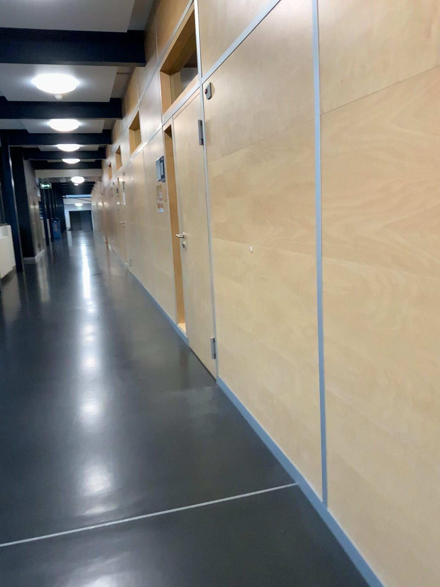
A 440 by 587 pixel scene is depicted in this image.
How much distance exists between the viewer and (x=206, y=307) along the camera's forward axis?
3.73 m

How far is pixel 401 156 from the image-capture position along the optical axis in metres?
1.28

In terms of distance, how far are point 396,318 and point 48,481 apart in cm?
185

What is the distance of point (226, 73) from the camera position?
2650mm

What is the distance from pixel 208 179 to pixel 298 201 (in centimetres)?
139

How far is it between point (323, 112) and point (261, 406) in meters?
1.55

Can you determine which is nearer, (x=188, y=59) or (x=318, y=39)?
(x=318, y=39)

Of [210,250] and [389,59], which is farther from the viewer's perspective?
[210,250]

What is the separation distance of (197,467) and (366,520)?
3.23ft

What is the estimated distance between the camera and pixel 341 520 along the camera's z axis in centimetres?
183

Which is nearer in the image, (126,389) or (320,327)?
(320,327)

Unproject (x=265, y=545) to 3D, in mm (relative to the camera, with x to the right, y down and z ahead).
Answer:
(178, 983, 1851)

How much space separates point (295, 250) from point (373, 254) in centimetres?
58

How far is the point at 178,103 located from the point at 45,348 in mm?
2504

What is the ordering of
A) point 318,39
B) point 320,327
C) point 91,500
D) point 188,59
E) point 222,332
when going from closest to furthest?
point 318,39 → point 320,327 → point 91,500 → point 222,332 → point 188,59

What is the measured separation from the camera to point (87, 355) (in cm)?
427

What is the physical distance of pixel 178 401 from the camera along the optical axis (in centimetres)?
325

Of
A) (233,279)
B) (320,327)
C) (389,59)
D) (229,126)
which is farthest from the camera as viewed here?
(233,279)

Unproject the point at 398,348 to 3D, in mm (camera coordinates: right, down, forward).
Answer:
(506, 173, 1370)

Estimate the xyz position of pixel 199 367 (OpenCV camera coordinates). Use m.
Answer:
(-0.16, 0.64, 3.93)

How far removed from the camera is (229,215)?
2.86 meters

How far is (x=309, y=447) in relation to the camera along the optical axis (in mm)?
2068

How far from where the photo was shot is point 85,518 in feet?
6.74
